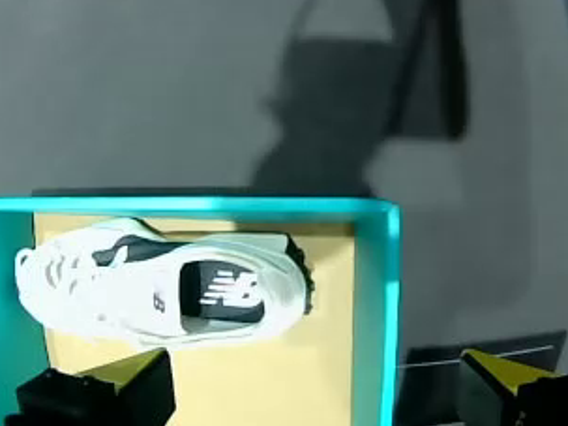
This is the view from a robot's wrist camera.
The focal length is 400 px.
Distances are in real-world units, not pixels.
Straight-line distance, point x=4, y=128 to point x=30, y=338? 9.8 inches
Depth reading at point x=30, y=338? 14.6 inches
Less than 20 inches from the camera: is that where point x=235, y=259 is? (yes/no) yes
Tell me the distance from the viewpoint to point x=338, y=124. 15.1 inches
